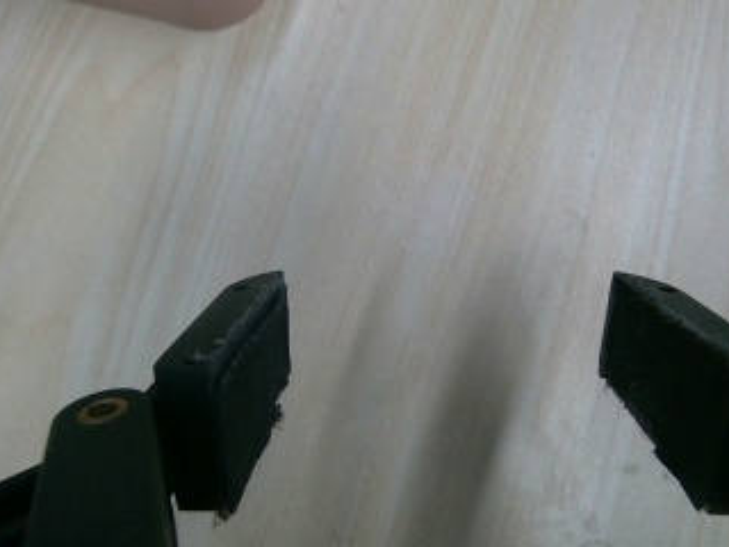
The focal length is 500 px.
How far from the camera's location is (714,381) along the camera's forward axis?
6.6 cm

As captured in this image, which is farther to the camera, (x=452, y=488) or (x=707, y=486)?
(x=452, y=488)

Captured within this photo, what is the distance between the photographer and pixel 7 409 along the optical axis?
0.14 meters

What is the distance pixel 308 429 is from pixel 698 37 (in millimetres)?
162

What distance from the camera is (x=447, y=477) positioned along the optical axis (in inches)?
5.20

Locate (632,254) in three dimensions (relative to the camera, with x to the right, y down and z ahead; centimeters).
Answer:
(7.6, -0.5, 13.5)

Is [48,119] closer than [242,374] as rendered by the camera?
No

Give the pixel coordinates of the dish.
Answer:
(176, 7)

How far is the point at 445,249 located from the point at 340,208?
3.2 cm

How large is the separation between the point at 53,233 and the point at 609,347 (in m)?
0.15

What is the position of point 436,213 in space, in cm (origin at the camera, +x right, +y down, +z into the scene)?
(2.1, -1.7, 14.0)

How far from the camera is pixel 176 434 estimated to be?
70 mm

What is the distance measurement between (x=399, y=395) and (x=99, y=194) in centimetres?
10.4

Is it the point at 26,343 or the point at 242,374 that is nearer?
the point at 242,374

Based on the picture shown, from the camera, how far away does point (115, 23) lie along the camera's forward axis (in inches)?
6.05

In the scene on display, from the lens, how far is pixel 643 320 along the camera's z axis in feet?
0.27

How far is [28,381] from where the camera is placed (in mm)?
144

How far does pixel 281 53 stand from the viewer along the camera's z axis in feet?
0.49
